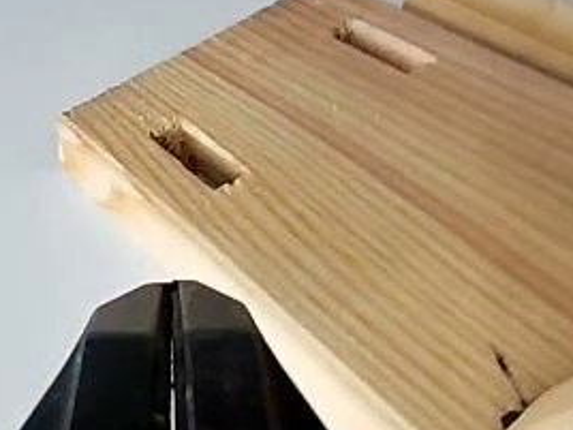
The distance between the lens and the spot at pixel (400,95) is 24.0 cm.
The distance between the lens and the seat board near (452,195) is 20.5 cm.
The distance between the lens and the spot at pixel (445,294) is 17.8 cm.
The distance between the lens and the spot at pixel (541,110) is 23.7 cm.
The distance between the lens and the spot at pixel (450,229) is 19.5 cm.
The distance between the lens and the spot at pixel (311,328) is 16.6 cm.
